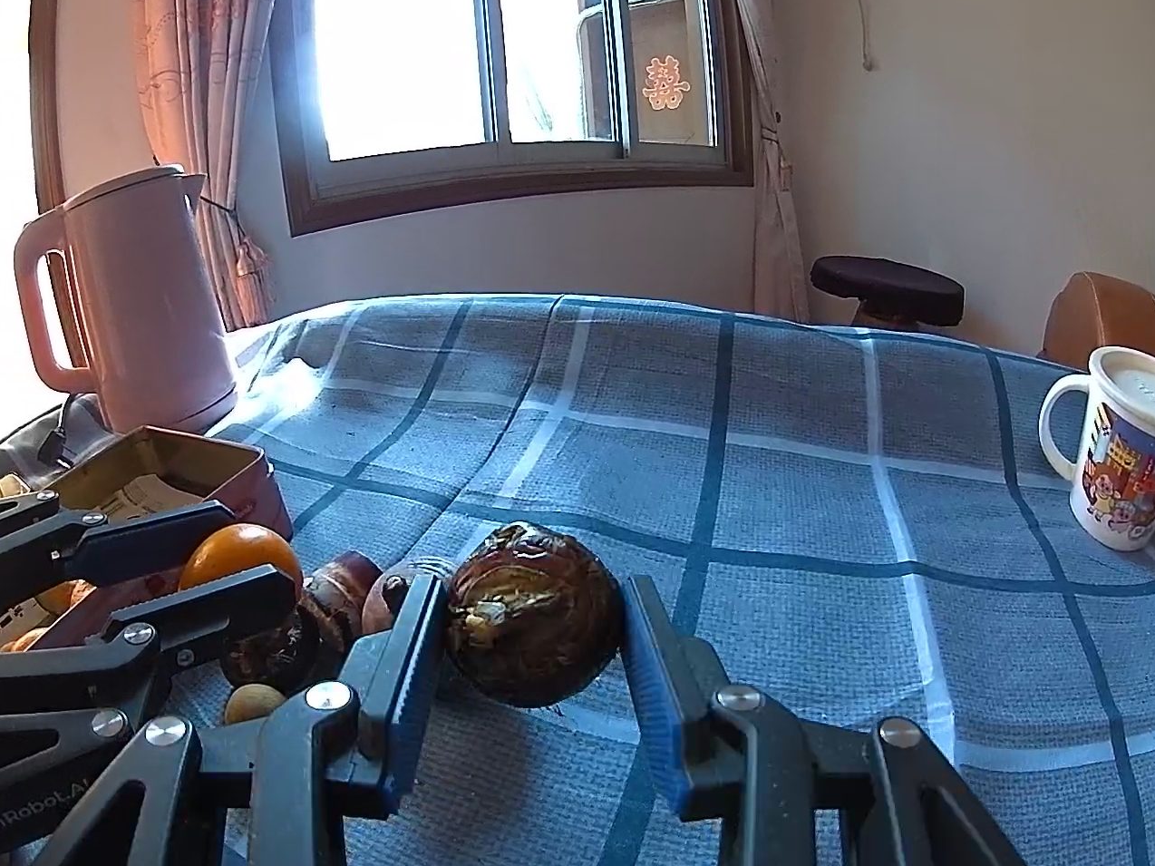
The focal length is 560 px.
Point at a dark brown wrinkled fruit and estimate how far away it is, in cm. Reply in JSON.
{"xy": [533, 625], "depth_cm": 10.1}
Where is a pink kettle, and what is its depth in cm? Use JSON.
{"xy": [150, 330], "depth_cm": 37.3}
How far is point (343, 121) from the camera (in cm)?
110.5
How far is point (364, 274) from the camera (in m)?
1.204
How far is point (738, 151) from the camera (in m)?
1.918
